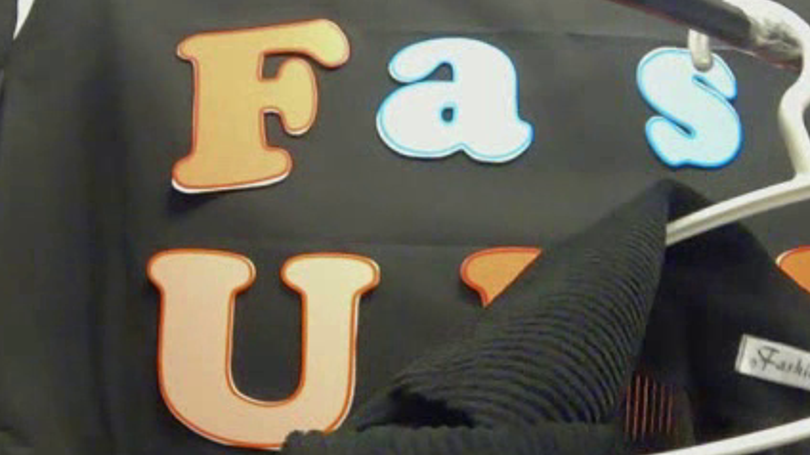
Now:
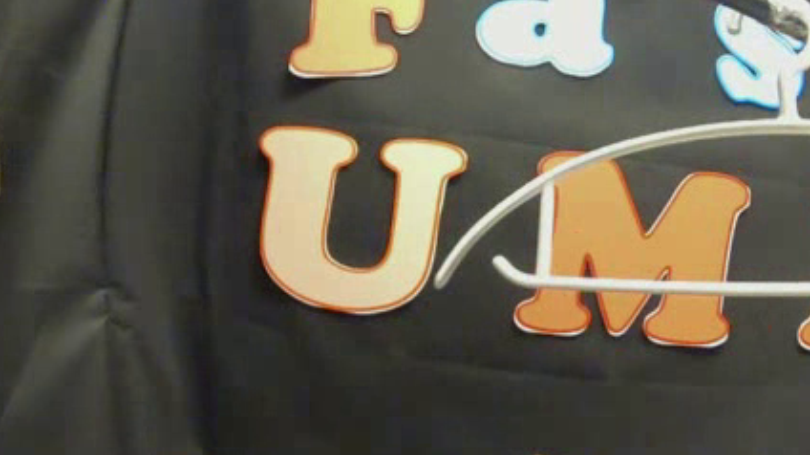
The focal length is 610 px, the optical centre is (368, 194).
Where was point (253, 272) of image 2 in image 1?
[155, 410]
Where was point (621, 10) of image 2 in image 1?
[536, 83]
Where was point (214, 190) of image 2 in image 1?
[106, 320]
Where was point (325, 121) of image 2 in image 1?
[217, 241]
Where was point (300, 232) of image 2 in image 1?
[202, 365]
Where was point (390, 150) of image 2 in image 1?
[292, 268]
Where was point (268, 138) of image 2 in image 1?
[156, 264]
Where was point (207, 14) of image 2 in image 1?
[83, 124]
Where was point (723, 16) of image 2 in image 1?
[649, 73]
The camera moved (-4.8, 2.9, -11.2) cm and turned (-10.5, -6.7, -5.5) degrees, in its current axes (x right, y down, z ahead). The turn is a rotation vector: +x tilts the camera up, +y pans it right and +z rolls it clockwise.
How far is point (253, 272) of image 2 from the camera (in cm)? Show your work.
Match in image 1: (155, 410)
Lens distortion: too large to triangulate
Depth ~ 101.9 cm
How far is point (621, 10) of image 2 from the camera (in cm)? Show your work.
Match in image 1: (536, 83)
Lens distortion: too large to triangulate
Depth ~ 94.8 cm
